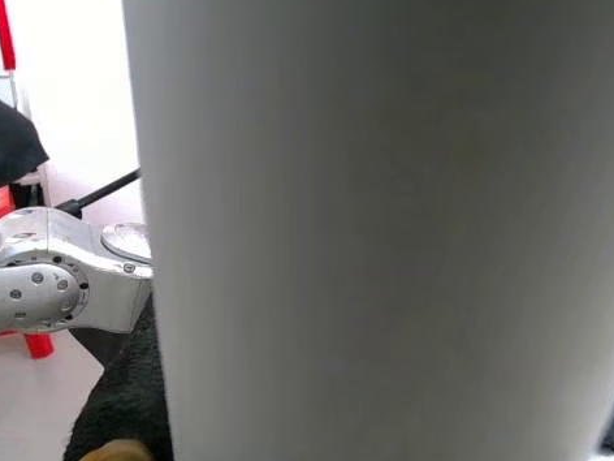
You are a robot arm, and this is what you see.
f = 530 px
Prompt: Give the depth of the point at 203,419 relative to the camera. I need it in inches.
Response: Approximately 2.3 inches

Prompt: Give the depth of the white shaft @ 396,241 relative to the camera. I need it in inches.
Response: Approximately 1.8 inches

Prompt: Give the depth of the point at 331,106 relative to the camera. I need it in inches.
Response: Approximately 1.7 inches

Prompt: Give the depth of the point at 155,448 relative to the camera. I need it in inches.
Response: Approximately 2.7 inches

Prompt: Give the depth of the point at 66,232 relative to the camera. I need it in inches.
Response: Approximately 9.5 inches

